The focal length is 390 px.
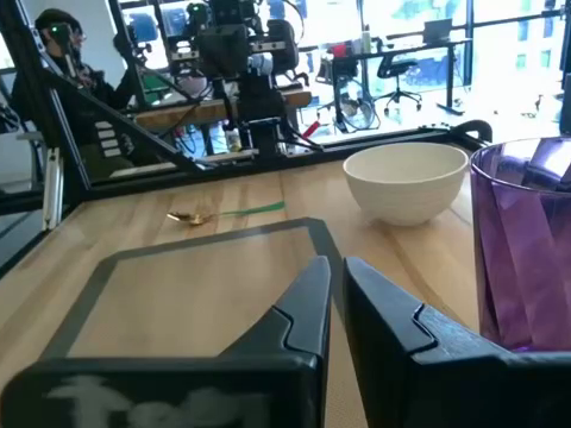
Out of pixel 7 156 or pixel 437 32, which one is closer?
pixel 7 156

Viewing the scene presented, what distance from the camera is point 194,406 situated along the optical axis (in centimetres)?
3.4

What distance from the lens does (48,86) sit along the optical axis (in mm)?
653

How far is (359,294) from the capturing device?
0.085 metres

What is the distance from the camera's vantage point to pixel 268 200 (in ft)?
2.011

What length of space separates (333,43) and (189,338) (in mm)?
4067

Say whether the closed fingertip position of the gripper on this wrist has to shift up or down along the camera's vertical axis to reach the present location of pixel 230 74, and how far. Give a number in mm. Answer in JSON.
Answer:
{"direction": "up", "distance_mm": 200}

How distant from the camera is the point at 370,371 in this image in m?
0.080

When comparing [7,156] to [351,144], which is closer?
[351,144]

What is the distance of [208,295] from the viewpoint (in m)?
0.403

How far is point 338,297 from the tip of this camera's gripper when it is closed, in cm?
26.5

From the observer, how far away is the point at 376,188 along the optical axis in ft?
1.456

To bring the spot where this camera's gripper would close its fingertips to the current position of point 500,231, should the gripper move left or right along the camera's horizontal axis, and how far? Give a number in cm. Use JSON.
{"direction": "right", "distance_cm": 8.9}

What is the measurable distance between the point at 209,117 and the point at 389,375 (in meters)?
1.784

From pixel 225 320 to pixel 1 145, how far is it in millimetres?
4135

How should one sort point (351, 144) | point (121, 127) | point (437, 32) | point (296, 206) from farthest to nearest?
point (437, 32) > point (351, 144) > point (121, 127) > point (296, 206)

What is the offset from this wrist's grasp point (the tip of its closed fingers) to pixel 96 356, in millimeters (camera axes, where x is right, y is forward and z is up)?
(-180, 237, -106)

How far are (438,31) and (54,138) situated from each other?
4.218 m

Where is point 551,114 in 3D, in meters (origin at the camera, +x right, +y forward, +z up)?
(2.453, 3.407, 0.916)

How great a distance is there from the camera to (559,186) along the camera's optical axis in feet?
0.698

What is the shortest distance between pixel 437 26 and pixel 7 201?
4.272m

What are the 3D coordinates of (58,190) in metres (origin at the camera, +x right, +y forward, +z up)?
(-0.383, 0.675, 0.040)

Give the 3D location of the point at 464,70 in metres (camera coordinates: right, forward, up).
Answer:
(1.963, 4.108, 1.570)

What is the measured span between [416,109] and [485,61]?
0.859 m

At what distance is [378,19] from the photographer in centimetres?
391.9

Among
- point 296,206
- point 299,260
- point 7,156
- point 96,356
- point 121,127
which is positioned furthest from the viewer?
point 7,156

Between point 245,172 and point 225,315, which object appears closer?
point 225,315
